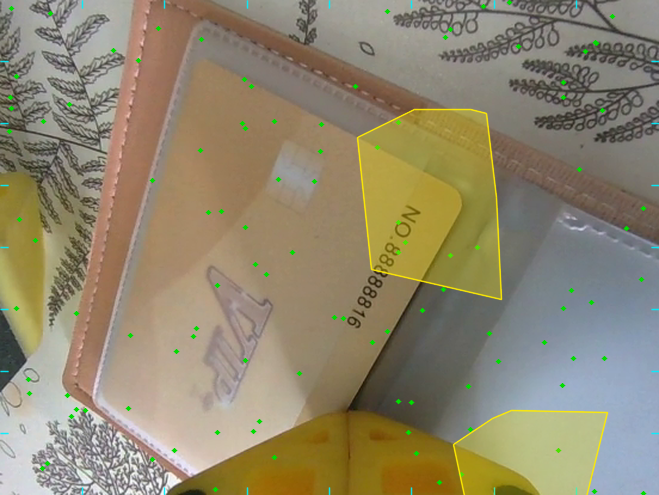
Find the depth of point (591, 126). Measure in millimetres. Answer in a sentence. The depth at point (591, 126) is 71 mm.
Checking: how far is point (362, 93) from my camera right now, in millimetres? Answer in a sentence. Looking through the camera, point (362, 93) is about 81 mm away.
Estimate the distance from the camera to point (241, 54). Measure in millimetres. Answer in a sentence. The depth of point (241, 54) is 87 mm.
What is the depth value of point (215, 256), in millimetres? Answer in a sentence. Point (215, 256) appears at a camera distance of 95 mm.
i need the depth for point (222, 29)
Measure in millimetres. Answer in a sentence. From where the picture was taken, point (222, 29) is about 90 mm away.
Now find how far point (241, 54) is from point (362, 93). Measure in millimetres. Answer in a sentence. Between point (362, 93) and point (241, 54), the distance is 25 mm.
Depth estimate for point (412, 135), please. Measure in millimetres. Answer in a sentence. Relative to the camera, point (412, 135) sits at a depth of 77 mm.
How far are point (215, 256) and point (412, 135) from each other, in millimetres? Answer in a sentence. distance from point (215, 256) to point (412, 135) is roughly 46 mm
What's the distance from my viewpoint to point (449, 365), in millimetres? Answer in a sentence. The distance between the lens and point (449, 365) is 83 mm.
